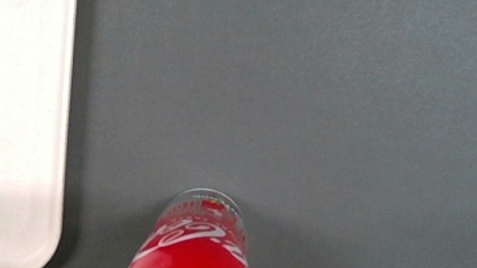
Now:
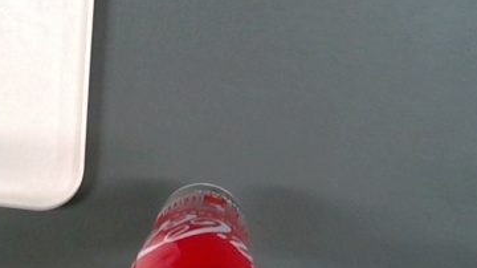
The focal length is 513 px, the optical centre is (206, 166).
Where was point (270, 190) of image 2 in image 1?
[294, 256]
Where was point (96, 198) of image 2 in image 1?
[76, 267]
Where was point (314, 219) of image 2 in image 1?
out of view
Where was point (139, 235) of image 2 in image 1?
out of view
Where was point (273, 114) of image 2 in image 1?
[295, 161]
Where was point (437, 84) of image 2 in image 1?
out of view
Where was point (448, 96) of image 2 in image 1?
out of view
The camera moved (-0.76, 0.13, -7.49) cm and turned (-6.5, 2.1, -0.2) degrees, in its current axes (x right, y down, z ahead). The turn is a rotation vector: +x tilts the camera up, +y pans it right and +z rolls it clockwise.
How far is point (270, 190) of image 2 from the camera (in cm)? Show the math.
Match in image 1: (294, 256)
Lens distortion: small
Corrected for the turn = (294, 256) rotated by (6.5, -2.1, 0.2) degrees = (273, 197)
Disparity in y = 197 - 190 = 7 px, too small to triangulate
Estimated depth ≈ 39.4 cm
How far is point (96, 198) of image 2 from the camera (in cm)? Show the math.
Match in image 1: (76, 267)
Lens distortion: small
Corrected for the turn = (76, 267) rotated by (6.5, -2.1, 0.2) degrees = (58, 208)
Disparity in x = 58 - 96 = -38 px
Pixels from centre = 58 - 206 = -148 px
Depth = (focal length · move right - pixels from centre · move ahead) / disparity = (513 · (-0.76) - (-148) · (-7.49)) / (-38) = (-389.88 - 1108.52) / (-38) = -1498.4 / (-38) = 39.4 cm
